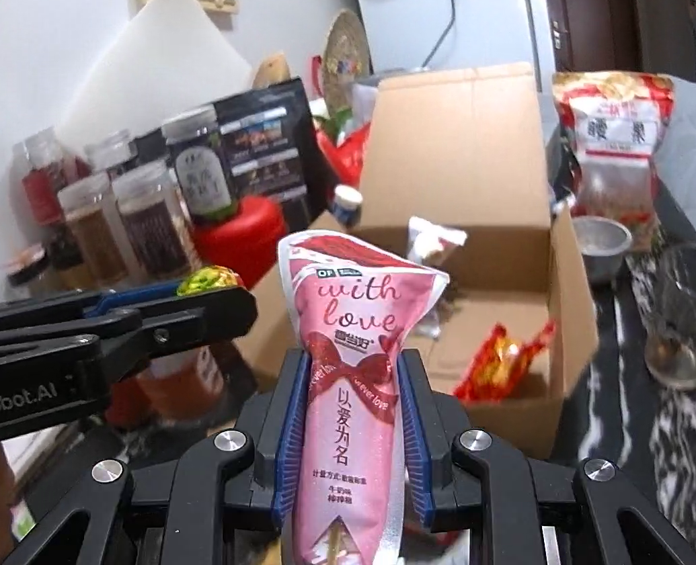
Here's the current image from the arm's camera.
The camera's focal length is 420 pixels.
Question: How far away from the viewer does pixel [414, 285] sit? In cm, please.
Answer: 14.7cm.

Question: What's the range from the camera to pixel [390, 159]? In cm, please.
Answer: 50.4cm.

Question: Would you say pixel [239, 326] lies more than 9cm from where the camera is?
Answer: Yes.

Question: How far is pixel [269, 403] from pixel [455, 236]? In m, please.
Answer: 0.371m.

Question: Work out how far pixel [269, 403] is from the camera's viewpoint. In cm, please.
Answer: 9.6cm.

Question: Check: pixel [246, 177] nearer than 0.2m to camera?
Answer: No.

